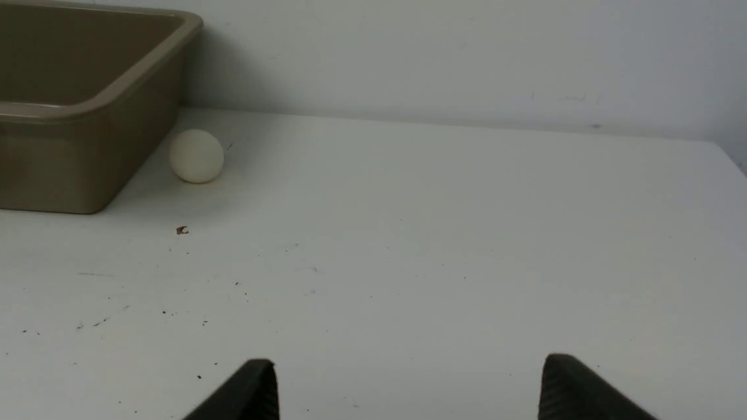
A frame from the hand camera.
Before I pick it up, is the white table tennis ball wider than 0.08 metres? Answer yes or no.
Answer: no
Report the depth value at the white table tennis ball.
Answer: 0.455 metres, roughly.
